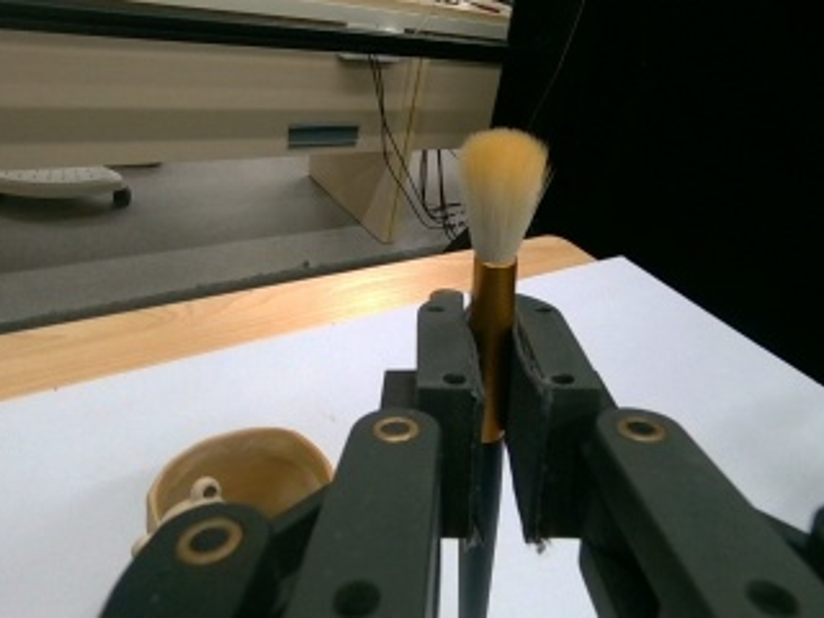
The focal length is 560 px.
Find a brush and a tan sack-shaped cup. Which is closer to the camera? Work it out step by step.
Brush: pixel (498, 217), depth ~ 8.8 cm
Tan sack-shaped cup: pixel (258, 469), depth ~ 26.8 cm
Comparison: 8.8 < 26.8
Answer: brush
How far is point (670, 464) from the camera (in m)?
0.06
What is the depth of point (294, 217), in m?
1.88
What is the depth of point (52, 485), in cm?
30.2
